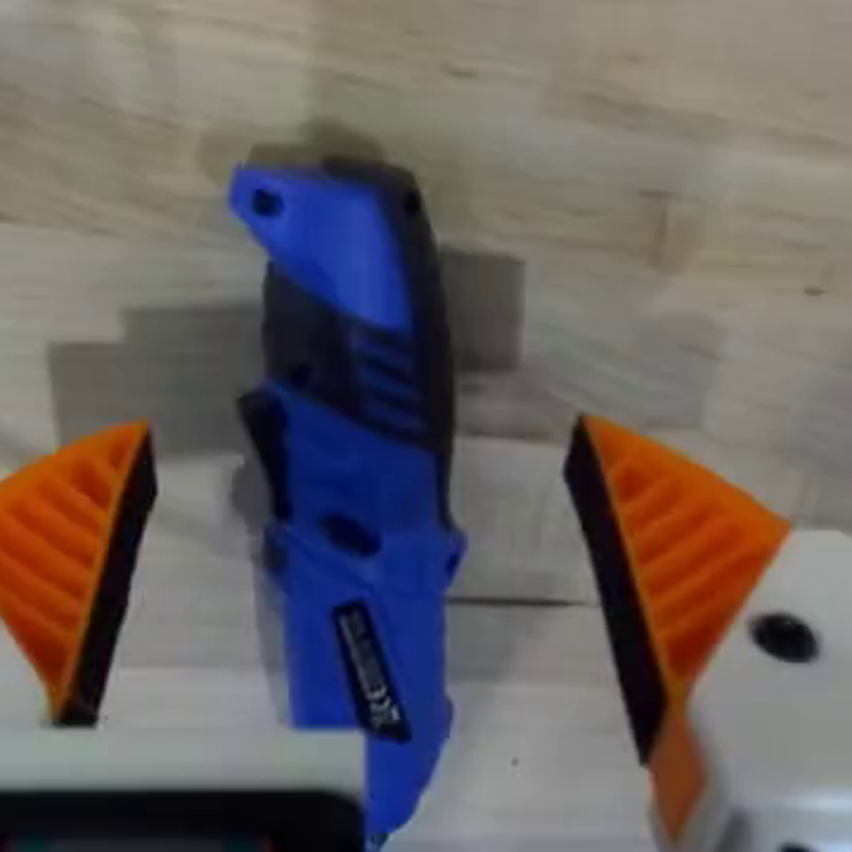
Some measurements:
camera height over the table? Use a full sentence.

The lens's height over the table is 22.9 cm.

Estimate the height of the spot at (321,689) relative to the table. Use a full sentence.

Relative to the table, the height of the spot at (321,689) is 3.9 cm.

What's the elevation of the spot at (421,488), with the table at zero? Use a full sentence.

The spot at (421,488) is 3.8 cm above the table.

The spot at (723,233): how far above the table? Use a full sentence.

Measured up from the table, the spot at (723,233) is at 0.0 cm.

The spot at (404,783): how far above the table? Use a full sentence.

Measured up from the table, the spot at (404,783) is at 4.4 cm.

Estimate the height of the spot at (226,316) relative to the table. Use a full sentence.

Measured up from the table, the spot at (226,316) is at 0.0 cm.

